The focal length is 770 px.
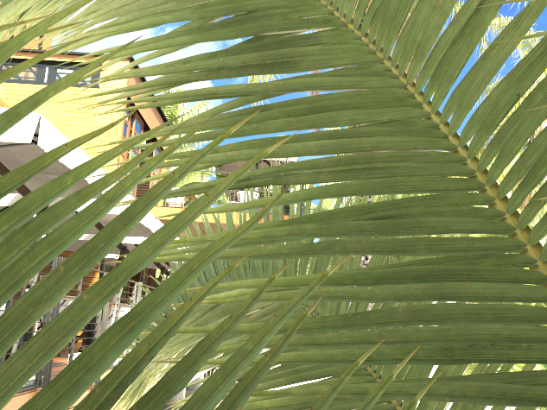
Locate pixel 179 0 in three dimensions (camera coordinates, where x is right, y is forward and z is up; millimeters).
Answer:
(-126, 1010, 274)

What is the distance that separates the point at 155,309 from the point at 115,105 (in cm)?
1953

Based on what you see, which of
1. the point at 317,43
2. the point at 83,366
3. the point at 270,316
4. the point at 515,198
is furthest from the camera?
the point at 270,316

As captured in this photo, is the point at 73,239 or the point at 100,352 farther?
the point at 73,239

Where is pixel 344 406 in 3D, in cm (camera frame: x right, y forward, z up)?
(11, 118, -30)

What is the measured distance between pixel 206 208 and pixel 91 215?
2.6 inches

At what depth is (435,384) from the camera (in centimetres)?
55

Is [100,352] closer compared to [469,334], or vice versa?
[100,352]

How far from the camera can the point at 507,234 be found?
26.7 inches

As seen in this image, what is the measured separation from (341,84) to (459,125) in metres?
0.13

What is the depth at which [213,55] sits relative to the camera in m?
0.88

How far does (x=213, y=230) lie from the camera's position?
20.6 m

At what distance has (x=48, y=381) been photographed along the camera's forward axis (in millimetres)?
5926

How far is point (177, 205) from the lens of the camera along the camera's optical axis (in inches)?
842

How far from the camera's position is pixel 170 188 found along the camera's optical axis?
1.55 ft

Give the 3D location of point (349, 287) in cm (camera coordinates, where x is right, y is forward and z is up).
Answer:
(6, 61, -7)

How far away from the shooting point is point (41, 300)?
0.41 metres

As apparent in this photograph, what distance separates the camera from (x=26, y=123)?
514cm

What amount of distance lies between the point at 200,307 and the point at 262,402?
1.27 metres

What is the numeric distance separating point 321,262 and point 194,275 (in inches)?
40.9

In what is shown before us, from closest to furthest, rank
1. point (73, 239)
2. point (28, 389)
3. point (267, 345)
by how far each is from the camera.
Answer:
point (73, 239) → point (267, 345) → point (28, 389)

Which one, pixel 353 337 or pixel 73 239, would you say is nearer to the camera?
pixel 73 239

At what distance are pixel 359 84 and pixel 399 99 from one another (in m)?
0.05
